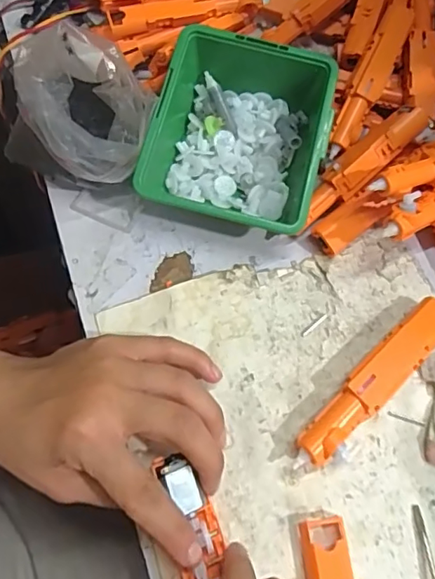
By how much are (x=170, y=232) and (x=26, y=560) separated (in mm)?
248

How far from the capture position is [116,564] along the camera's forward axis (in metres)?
0.431

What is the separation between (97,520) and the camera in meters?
0.459

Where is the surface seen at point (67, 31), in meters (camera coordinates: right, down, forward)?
(-0.094, -0.161, 0.301)

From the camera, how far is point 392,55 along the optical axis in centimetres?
34.3

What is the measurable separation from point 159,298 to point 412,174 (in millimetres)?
173

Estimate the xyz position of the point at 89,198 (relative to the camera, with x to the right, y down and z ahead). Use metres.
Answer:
(-0.087, -0.064, 0.352)

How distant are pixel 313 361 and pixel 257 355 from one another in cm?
3.3

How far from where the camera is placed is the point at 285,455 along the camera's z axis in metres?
0.311

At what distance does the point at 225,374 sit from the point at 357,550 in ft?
0.354

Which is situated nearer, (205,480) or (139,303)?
(205,480)

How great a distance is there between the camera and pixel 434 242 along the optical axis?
35.5 cm

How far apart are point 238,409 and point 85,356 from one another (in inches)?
3.59

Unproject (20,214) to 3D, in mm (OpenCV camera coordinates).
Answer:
(-406, -163, 1083)

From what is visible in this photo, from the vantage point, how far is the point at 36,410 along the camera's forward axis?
0.904ft

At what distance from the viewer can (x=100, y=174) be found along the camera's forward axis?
0.318 meters

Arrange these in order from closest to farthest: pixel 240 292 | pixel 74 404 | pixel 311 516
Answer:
pixel 74 404 < pixel 311 516 < pixel 240 292

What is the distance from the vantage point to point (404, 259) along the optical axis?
353 millimetres

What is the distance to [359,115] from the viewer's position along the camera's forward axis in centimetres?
34.7

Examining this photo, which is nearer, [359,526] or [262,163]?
[359,526]

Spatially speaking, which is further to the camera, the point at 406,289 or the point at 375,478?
the point at 406,289

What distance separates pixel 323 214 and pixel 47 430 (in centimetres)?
20.4

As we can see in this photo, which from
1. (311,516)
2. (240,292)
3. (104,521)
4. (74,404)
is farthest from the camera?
(104,521)
